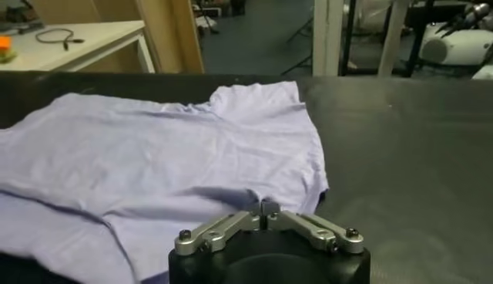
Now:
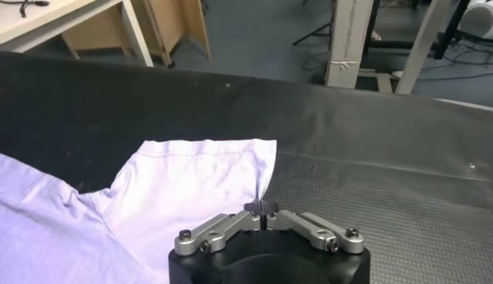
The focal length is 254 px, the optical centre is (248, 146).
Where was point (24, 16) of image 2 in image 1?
[66, 50]
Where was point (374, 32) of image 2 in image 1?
[350, 61]
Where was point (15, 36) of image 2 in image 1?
[62, 64]
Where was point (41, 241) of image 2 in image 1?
[132, 157]
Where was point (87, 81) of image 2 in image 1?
[133, 83]
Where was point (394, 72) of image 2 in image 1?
hidden
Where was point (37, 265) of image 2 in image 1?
[133, 166]
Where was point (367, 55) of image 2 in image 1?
hidden
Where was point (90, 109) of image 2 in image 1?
[141, 97]
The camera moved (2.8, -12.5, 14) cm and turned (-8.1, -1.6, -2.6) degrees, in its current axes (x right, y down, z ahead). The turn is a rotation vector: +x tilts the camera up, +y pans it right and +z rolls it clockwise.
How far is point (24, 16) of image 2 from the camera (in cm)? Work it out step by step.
Same point in image 1: (66, 50)
Lens distortion: small
With the camera's turn undone = (66, 50) rotated by (8.1, 1.6, 2.6) degrees = (70, 0)
Disparity in x = 70 − 24 = 46 px
Pixels from centre = 70 − 248 = -178 px
Depth = (focal length × move right − pixels from centre × move ahead) ÷ disparity = (254 × 2.8 − (-178) × 14) ÷ 46 = (711.2 − (-2492)) ÷ 46 = 3203.2 ÷ 46 = 69.6 cm
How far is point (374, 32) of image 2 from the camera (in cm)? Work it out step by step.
Same point in image 1: (350, 61)
Lens distortion: small
With the camera's turn undone = (350, 61) rotated by (8.1, 1.6, 2.6) degrees = (370, 23)
Disparity in y = 23 − 32 = -9 px, too small to triangulate
Estimated depth ≈ 215.6 cm
